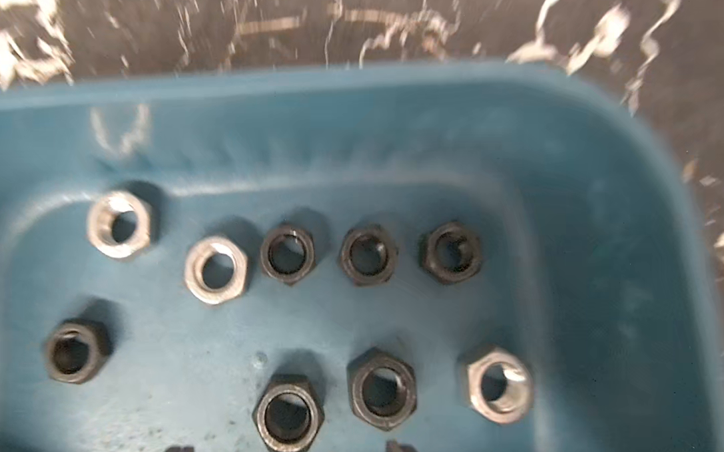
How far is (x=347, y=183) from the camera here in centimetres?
18.6

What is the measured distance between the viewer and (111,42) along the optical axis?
18.2 centimetres

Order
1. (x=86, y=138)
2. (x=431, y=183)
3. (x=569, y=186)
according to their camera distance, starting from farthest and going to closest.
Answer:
(x=431, y=183)
(x=569, y=186)
(x=86, y=138)

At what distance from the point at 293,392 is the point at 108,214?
0.097 m

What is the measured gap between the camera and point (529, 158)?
0.572 ft

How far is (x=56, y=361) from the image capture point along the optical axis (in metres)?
0.154

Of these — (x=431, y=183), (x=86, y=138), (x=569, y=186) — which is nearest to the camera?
(x=86, y=138)

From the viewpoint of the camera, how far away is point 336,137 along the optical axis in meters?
0.166

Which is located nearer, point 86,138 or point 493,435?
point 86,138

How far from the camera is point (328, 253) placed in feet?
0.597

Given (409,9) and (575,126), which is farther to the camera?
(409,9)

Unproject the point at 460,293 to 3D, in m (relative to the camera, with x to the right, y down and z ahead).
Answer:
(0.038, 0.025, 0.188)

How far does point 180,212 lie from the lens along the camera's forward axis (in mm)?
175

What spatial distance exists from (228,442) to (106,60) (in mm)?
159

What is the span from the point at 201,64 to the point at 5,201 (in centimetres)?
9.5

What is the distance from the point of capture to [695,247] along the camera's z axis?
0.134m

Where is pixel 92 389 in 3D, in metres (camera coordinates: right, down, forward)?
(-0.106, 0.060, 0.163)

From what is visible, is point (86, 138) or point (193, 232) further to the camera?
point (193, 232)

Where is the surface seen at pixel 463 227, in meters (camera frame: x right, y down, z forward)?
(0.037, 0.000, 0.181)

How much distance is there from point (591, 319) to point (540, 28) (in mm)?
118

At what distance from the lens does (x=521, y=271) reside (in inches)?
7.51

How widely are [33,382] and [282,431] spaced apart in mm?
99

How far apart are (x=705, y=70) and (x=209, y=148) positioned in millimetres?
213
